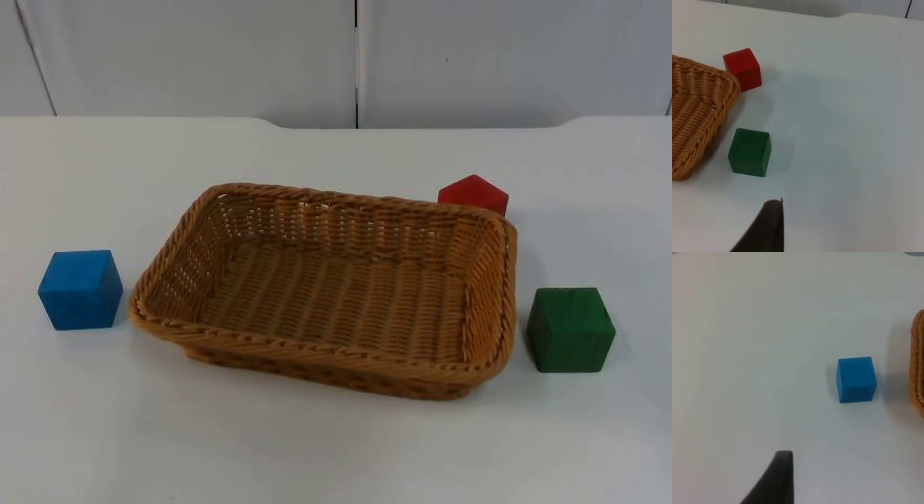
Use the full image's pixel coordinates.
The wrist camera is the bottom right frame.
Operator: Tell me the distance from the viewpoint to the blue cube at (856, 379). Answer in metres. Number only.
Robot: 0.448
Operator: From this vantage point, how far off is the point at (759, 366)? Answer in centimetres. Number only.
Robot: 52.7
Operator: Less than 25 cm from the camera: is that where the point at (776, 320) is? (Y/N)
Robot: N
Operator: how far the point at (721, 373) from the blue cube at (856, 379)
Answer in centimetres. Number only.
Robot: 21.8
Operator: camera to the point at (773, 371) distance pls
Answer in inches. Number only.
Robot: 20.5
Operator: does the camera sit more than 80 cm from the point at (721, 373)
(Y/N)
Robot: N
